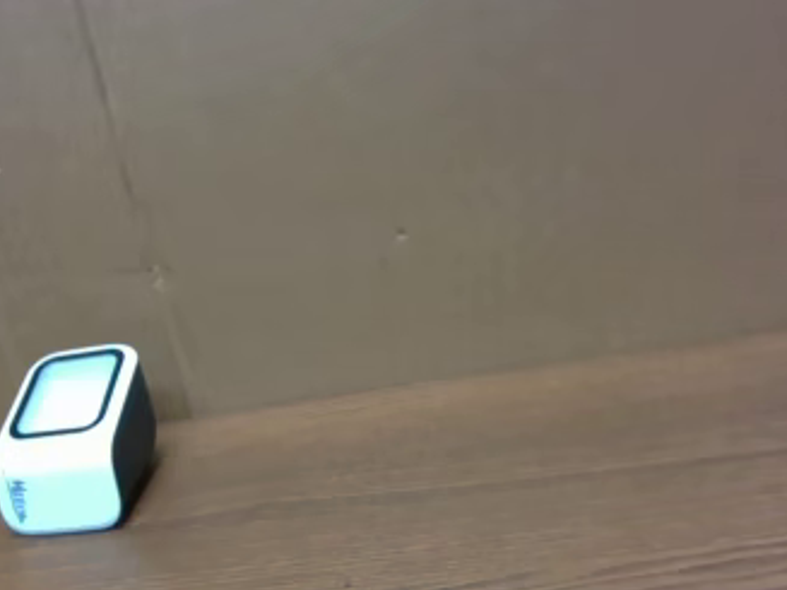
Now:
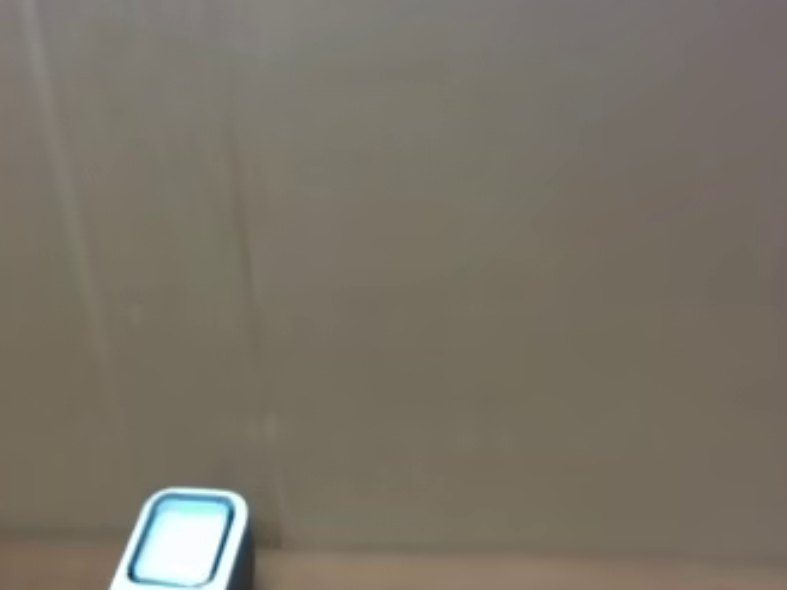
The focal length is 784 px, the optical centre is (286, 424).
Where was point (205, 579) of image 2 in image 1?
[94, 419]
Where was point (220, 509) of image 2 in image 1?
[107, 360]
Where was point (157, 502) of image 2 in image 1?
[40, 367]
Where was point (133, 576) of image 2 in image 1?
[16, 433]
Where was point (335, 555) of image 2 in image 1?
[246, 414]
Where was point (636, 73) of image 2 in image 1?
out of view
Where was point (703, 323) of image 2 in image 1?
[578, 81]
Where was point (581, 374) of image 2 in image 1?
[465, 161]
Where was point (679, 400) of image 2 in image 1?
[569, 174]
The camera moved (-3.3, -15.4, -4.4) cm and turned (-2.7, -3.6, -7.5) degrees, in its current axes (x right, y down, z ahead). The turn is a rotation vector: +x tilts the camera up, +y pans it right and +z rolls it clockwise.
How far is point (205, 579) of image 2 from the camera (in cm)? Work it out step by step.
Same point in image 1: (94, 419)
Lens distortion: small
With the camera's turn undone = (94, 419) rotated by (2.7, 3.6, 7.5) degrees = (150, 361)
Disparity in y = 361 - 579 = -218 px
Pixels from centre = 361 - 424 = -63 px
Depth = (focal length * move down - pixels from centre * move ahead) / disparity = (784 * (-15.4) - (-63) * (-4.4)) / (-218) = (-12073.6 - 277.2) / (-218) = -12350.8 / (-218) = 56.7 cm
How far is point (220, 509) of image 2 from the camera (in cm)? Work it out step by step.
Same point in image 1: (107, 360)
Lens distortion: small
With the camera's turn undone = (107, 360) rotated by (2.7, 3.6, 7.5) degrees = (169, 304)
Disparity in y = 304 - 509 = -205 px
Pixels from centre = 304 - 424 = -120 px
Depth = (focal length * move down - pixels from centre * move ahead) / disparity = (784 * (-15.4) - (-120) * (-4.4)) / (-205) = (-12073.6 - 528) / (-205) = -12601.6 / (-205) = 61.5 cm
